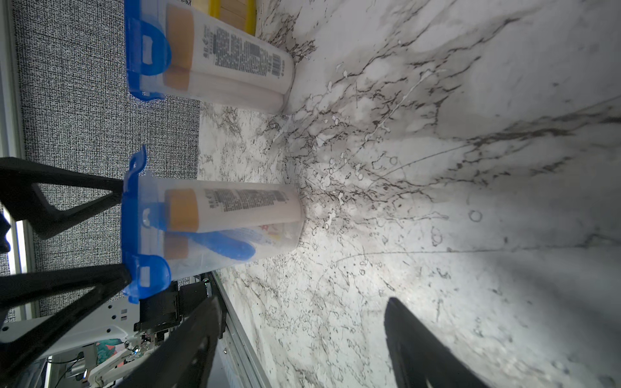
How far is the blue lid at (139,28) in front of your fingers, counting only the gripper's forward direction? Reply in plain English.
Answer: The remaining forward travel before the fingers are even with the blue lid at (139,28) is 121 millimetres.
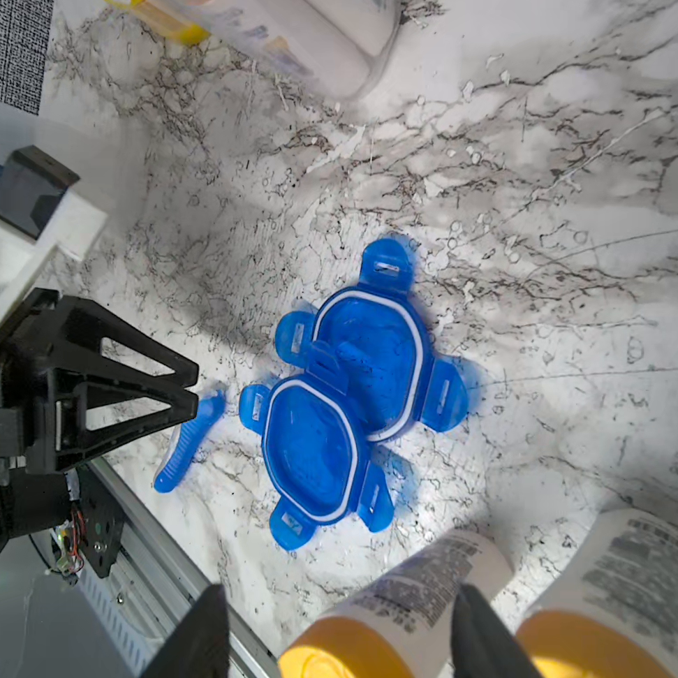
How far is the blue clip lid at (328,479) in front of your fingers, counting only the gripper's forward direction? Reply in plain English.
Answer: The remaining forward travel before the fingers are even with the blue clip lid at (328,479) is 162 millimetres.
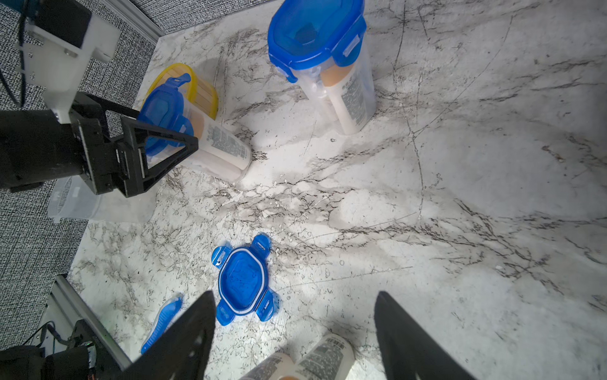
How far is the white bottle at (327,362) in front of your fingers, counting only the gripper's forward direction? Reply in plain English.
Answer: The remaining forward travel before the fingers are even with the white bottle at (327,362) is 41 millimetres.
